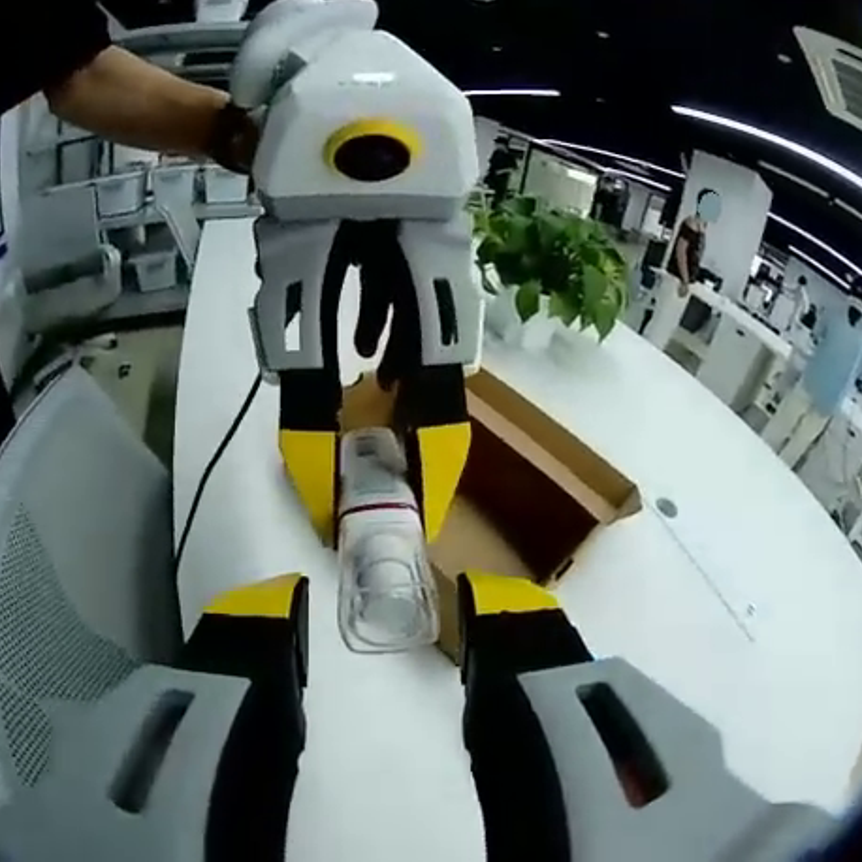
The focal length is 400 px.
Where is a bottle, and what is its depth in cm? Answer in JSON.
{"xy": [386, 588], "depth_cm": 9.9}
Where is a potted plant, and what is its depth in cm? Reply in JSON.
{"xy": [558, 264], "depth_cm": 61.6}
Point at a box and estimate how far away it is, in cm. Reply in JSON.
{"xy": [537, 494], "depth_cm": 35.8}
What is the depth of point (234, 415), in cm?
49.1
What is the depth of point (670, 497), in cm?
46.1
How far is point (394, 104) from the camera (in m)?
0.08
